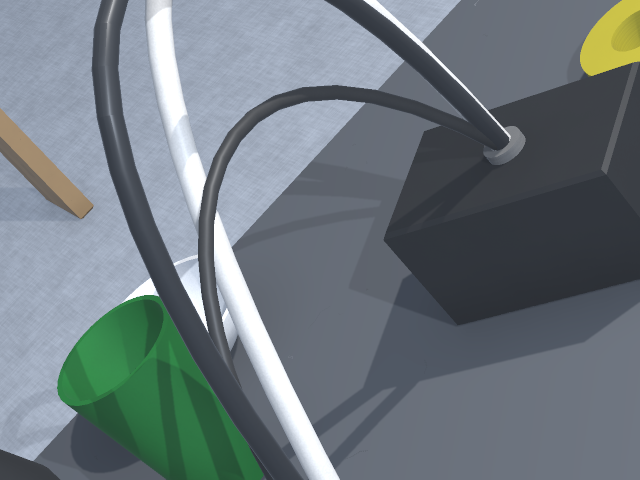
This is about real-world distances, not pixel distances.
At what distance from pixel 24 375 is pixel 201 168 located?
7.553 ft

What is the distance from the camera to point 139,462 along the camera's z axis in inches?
43.99

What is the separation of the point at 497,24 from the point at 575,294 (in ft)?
0.89

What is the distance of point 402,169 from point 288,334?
117mm

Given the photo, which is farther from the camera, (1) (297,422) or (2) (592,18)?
(2) (592,18)

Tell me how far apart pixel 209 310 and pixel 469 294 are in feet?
0.74

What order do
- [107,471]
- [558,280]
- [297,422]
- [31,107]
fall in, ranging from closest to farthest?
[297,422] < [558,280] < [107,471] < [31,107]

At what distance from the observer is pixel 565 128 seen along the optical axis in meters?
0.95

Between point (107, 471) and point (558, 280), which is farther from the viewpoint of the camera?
point (107, 471)

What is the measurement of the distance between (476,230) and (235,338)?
0.20 meters

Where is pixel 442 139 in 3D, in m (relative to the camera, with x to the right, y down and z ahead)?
(0.059, -0.048, 1.016)

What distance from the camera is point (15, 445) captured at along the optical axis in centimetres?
296.1

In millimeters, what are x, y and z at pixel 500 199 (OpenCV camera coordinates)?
(81, -18, 948)

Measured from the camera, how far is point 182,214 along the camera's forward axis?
3.13m

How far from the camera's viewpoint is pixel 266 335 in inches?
32.67

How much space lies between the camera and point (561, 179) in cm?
92.9

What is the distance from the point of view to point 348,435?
1.02 meters

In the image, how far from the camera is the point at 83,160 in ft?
11.44

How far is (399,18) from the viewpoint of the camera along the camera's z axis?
3.14 metres

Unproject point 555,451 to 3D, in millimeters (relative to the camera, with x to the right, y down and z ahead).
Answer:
(101, 91, 913)

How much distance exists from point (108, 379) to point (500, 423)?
20.7cm

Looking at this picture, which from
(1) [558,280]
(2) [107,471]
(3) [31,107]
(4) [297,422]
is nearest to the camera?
(4) [297,422]
